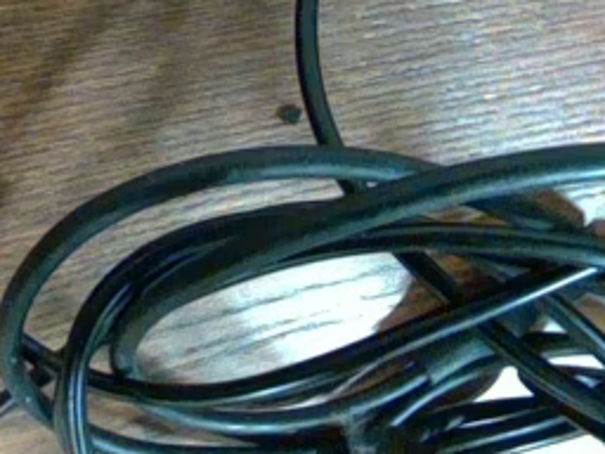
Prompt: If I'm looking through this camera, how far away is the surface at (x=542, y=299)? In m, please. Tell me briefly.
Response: From the lens, the surface at (x=542, y=299) is about 0.14 metres away.

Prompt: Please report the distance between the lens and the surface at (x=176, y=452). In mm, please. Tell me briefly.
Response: Measured from the camera, the surface at (x=176, y=452) is 141 millimetres away.

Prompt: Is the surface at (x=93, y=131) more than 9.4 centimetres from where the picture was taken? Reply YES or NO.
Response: YES

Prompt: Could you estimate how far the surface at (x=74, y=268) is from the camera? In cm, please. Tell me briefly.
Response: The range from the camera to the surface at (x=74, y=268) is 13 centimetres.

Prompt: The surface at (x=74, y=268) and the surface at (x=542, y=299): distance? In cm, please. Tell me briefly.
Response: The estimated distance from the surface at (x=542, y=299) to the surface at (x=74, y=268) is 8 centimetres.

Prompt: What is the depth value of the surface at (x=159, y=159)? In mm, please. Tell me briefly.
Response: Relative to the camera, the surface at (x=159, y=159) sits at a depth of 129 millimetres.

